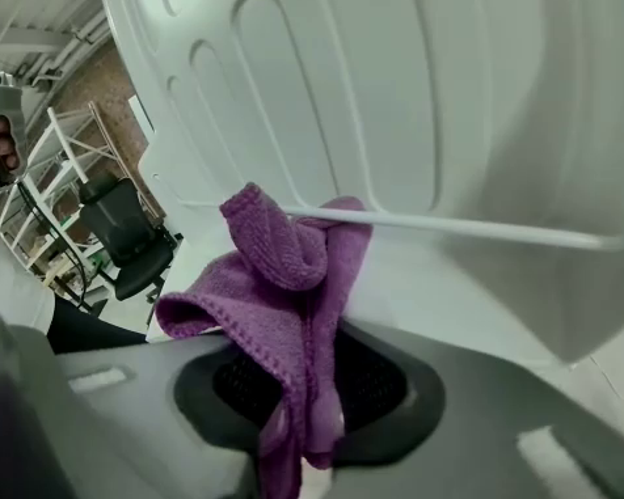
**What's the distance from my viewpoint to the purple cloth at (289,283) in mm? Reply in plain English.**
From where the picture was taken, the purple cloth at (289,283) is about 93 mm away.

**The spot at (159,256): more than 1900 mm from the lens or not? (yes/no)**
No.

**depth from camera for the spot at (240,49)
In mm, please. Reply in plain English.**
The spot at (240,49) sits 73 mm from the camera.

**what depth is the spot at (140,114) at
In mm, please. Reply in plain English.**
In camera coordinates, the spot at (140,114) has a depth of 904 mm.

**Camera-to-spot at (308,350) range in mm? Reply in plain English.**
The spot at (308,350) has a depth from the camera of 97 mm.

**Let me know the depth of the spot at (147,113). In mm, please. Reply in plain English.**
The camera is separated from the spot at (147,113) by 137 mm.

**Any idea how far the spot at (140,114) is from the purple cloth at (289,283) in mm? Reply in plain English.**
The actual distance between the spot at (140,114) and the purple cloth at (289,283) is close to 1697 mm.

